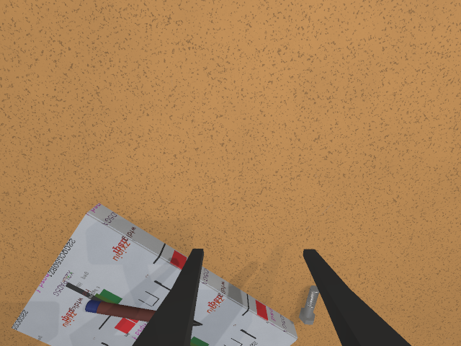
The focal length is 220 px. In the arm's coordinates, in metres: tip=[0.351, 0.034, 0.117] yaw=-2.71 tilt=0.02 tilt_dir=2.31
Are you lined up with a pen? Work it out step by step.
Pen: at (122, 311)
Where the gripper would land: (248, 224)
Offset right in the picture ≈ -0.099 m
Offset up in the picture ≈ -0.065 m
Picture right, in the arm's axes = (cos(yaw), sin(yaw)) = (cos(-2.71), sin(-2.71)) = (-0.908, -0.418)
Picture up, in the arm's axes = (-sin(yaw), cos(yaw)) = (0.418, -0.908)
Move = offset right × picture right + offset up × picture up = -0.099 × (-0.908, -0.418) + (-0.065) × (0.418, -0.908) = (0.063, 0.100) m
New position = tip + move = (0.351, 0.034) + (0.063, 0.100) = (0.414, 0.134) m
Length of the move = √(0.063² + 0.100²) = 0.118 m
Lined up (within 0.02 m)? 0.118 ≥ 0.02, so no
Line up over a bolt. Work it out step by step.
Bolt: at (309, 306)
Where the gripper would land: (248, 224)
Offset right in the picture ≈ 0.055 m
Offset up in the picture ≈ -0.076 m
Picture right, in the arm's axes = (cos(yaw), sin(yaw)) = (cos(-2.71), sin(-2.71)) = (-0.908, -0.418)
Picture up, in the arm's axes = (-sin(yaw), cos(yaw)) = (0.418, -0.908)
Move = offset right × picture right + offset up × picture up = 0.055 × (-0.908, -0.418) + (-0.076) × (0.418, -0.908) = (-0.082, 0.046) m
New position = tip + move = (0.351, 0.034) + (-0.082, 0.046) = (0.269, 0.080) m
Length of the move = √((-0.082)² + 0.046²) = 0.094 m
Lined up already (within 0.02 m)? 0.094 ≥ 0.02, so no
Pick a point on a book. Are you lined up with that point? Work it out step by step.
Book: at (138, 281)
Where the gripper would land: (248, 224)
Offset right in the picture ≈ -0.087 m
Offset up in the picture ≈ -0.043 m
Picture right, in the arm's axes = (cos(yaw), sin(yaw)) = (cos(-2.71), sin(-2.71)) = (-0.908, -0.418)
Picture up, in the arm's axes = (-sin(yaw), cos(yaw)) = (0.418, -0.908)
Move = offset right × picture right + offset up × picture up = -0.087 × (-0.908, -0.418) + (-0.043) × (0.418, -0.908) = (0.061, 0.075) m
New position = tip + move = (0.351, 0.034) + (0.061, 0.075) = (0.412, 0.109) m
Length of the move = √(0.061² + 0.075²) = 0.097 m
Lined up (within 0.02 m)? 0.097 ≥ 0.02, so no
